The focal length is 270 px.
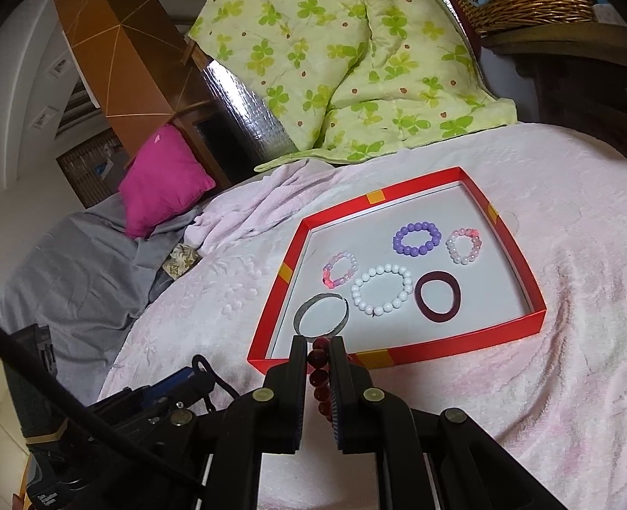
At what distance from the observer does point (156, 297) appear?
65.7 centimetres

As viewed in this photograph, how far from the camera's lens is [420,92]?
24.76 inches

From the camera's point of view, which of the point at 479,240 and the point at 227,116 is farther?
the point at 227,116

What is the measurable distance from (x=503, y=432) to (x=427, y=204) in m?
0.294

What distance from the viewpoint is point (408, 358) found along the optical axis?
0.181m

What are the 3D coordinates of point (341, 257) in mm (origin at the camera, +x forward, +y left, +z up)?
(339, -36, -3)

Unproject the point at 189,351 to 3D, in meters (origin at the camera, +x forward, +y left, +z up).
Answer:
(0.353, 0.190, -0.143)

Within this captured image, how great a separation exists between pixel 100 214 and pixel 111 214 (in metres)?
0.056

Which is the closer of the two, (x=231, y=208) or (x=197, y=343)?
(x=197, y=343)

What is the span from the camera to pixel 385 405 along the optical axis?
67mm

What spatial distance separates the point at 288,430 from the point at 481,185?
1.283ft

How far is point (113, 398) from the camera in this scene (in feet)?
0.493

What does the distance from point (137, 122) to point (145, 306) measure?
790 millimetres

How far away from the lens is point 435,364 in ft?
0.575

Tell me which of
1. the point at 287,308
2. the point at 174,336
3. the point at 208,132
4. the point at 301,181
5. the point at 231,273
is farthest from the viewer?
the point at 208,132

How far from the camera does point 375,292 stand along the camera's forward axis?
263mm

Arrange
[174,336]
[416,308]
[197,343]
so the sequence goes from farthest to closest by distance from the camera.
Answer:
[174,336] > [197,343] > [416,308]

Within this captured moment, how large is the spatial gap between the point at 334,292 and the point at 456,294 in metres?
0.135

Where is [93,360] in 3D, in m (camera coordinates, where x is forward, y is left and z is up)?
(0.492, 0.597, -0.269)

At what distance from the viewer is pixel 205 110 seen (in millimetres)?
939

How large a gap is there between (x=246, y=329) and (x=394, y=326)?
0.655 ft

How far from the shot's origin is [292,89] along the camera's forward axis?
805mm

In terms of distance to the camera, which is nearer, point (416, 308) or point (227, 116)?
point (416, 308)
